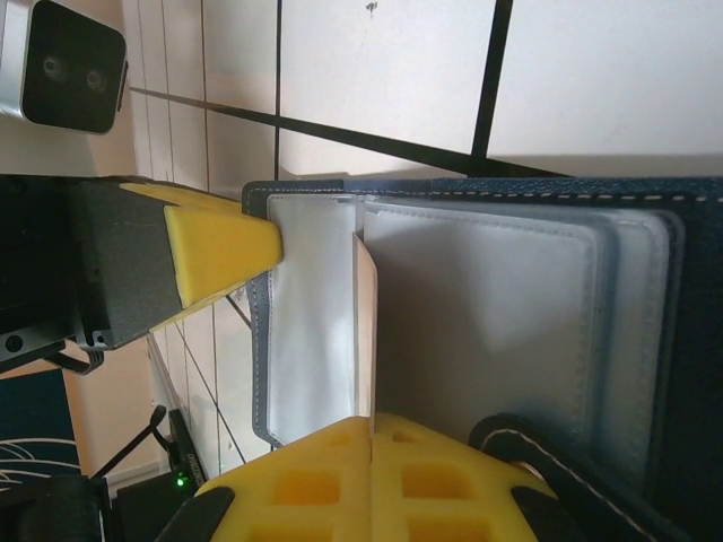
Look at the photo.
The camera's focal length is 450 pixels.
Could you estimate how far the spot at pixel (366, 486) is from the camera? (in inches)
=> 2.5 inches.
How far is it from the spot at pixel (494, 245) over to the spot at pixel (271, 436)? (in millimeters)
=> 137 millimeters.
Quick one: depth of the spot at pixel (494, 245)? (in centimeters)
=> 7.9 centimeters.
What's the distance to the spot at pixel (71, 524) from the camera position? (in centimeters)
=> 33.3 centimeters.
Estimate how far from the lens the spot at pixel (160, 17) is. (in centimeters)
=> 30.5 centimeters.
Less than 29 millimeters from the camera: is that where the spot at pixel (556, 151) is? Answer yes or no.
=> No.
